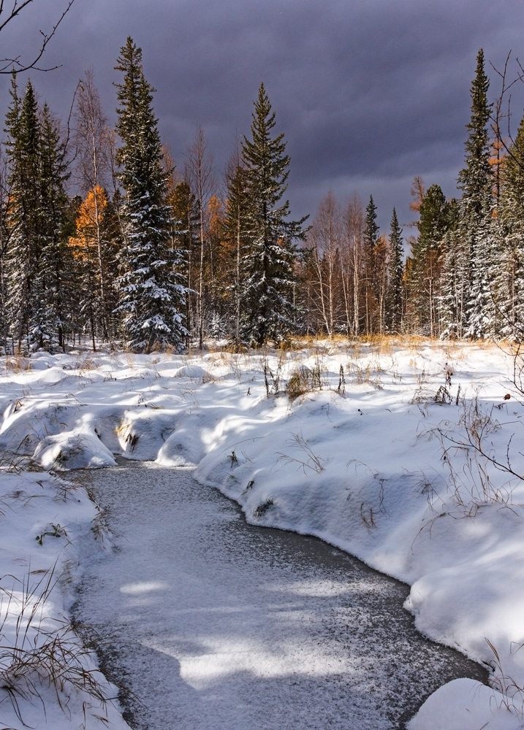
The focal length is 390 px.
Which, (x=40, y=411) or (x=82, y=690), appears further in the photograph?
(x=40, y=411)

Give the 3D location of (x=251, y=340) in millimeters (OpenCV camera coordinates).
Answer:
(-469, -1047, 16875)

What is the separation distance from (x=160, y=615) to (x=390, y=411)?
141 inches

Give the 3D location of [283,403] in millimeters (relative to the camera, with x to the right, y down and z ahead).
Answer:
(337, 590, 6070)

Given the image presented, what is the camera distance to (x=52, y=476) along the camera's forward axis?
4191mm

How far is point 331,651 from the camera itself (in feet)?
7.20

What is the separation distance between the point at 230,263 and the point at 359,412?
14866 millimetres

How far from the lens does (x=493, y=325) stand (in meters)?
20.3

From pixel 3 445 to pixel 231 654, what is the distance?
5.45 metres

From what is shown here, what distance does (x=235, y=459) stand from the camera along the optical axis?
16.4 ft

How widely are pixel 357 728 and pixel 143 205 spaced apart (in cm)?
1621

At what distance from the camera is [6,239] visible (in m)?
2.58

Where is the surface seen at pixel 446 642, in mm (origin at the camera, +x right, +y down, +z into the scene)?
(1065, 1603, 2281)

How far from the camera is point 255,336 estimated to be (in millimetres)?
17281

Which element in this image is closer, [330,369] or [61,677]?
[61,677]

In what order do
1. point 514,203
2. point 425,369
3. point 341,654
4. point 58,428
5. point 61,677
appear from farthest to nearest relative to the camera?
point 514,203, point 425,369, point 58,428, point 341,654, point 61,677

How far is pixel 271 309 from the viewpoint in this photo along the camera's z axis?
1684 centimetres

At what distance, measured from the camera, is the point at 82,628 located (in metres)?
2.36

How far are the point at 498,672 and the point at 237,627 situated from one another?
4.54 ft

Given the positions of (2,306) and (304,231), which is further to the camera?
(304,231)

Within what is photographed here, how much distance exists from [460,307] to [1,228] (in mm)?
29767

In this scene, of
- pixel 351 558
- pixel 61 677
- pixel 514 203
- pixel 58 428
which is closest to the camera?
pixel 61 677

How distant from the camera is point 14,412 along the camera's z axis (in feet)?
21.8
